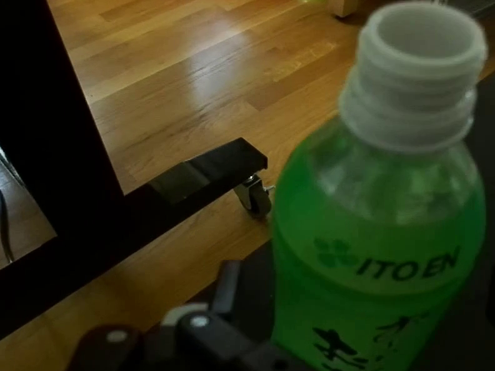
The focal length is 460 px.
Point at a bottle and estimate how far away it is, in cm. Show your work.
Location: (379, 211)
Edge pixels: (277, 190), (483, 192)
Size in pixels = √((483 - 277)² + (192 - 190)²) = 206 px
Real size ≈ 5.8 cm
Distance from the camera = focal length × real size / size in pixels = 460 × 5.8 / 206 = 13.0 cm
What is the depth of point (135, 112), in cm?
110.8
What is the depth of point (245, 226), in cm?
87.8
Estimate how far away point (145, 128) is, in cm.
107.4
